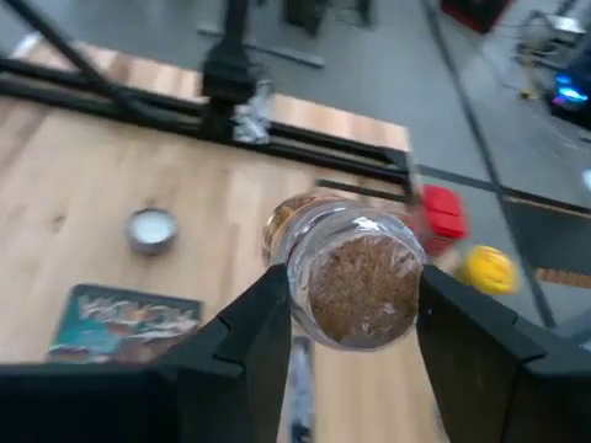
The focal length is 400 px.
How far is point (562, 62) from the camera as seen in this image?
10.275ft

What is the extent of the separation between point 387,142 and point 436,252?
447 mm

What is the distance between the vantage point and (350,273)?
0.332 ft

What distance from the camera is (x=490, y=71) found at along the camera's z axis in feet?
9.334

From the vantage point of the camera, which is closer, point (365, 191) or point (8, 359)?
point (8, 359)

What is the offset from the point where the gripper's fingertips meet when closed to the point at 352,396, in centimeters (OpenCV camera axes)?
(3.7, 14.2, 25.7)

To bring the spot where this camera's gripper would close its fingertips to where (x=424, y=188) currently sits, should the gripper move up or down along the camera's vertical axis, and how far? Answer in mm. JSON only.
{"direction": "up", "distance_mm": 55}

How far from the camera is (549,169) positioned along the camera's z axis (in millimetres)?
2306

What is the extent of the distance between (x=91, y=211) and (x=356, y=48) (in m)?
2.313

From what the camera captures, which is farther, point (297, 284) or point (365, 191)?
point (365, 191)

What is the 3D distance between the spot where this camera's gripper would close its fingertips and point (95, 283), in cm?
48.3

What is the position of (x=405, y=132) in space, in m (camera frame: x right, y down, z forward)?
(0.245, -0.198, 0.884)

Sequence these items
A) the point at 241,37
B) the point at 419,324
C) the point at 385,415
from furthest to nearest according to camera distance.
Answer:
the point at 241,37 → the point at 385,415 → the point at 419,324

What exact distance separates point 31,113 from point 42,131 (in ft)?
0.132

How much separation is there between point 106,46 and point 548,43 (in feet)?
10.818

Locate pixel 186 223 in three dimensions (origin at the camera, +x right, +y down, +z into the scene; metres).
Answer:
(-0.158, 0.003, 0.597)

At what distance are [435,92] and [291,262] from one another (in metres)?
2.635

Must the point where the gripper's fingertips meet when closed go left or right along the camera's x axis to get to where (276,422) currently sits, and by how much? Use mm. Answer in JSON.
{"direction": "left", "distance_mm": 20}

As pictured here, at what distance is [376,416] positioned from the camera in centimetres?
36.1

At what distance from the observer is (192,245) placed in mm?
579

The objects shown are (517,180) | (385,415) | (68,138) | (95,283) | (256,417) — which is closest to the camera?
(256,417)

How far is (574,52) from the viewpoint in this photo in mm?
3058

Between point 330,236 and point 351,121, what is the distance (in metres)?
0.780

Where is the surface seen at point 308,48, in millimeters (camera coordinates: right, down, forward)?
(78, -1015, 2356)

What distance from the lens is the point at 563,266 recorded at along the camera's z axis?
1.790 metres

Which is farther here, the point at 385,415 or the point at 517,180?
the point at 517,180

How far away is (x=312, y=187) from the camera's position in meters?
0.706
